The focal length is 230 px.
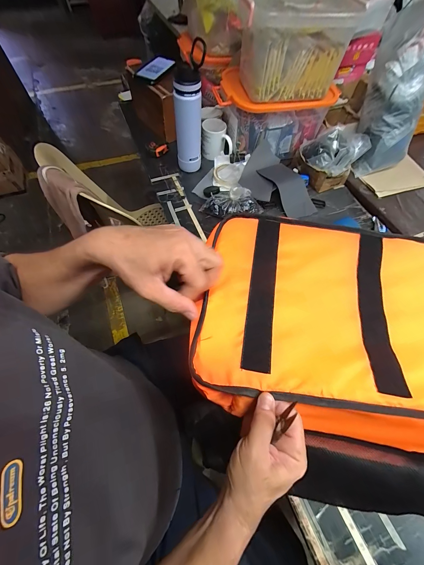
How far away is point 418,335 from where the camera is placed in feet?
1.06

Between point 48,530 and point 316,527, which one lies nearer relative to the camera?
point 48,530

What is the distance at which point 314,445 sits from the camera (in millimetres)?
342

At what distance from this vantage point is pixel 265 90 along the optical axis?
613 millimetres

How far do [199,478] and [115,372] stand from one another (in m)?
0.37

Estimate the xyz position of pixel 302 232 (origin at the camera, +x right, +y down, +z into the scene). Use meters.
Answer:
(0.155, -0.086, 0.395)

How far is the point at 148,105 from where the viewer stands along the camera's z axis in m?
0.79

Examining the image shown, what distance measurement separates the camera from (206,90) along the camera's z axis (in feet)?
2.60

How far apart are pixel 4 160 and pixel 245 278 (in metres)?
2.23

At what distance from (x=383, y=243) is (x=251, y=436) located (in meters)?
0.36

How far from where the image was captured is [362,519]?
381mm

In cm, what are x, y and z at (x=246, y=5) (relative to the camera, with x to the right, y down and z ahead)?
(8.0, -64.3, 53.4)

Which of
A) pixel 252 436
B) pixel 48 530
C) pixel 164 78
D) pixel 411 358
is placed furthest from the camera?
pixel 164 78

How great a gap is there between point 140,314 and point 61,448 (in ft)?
3.80

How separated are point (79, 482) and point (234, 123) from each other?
2.813ft

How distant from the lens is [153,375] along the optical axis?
485 millimetres

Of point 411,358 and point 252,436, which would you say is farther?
point 411,358

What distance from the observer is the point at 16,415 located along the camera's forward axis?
7.06 inches

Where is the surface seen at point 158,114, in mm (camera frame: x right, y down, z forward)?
(-191, -597, 820)

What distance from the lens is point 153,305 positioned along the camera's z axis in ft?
4.30

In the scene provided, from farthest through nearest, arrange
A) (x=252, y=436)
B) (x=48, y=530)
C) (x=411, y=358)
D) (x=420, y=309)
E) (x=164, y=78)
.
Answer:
(x=164, y=78) → (x=420, y=309) → (x=411, y=358) → (x=252, y=436) → (x=48, y=530)

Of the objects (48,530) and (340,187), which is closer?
(48,530)

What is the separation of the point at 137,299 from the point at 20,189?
4.376 ft
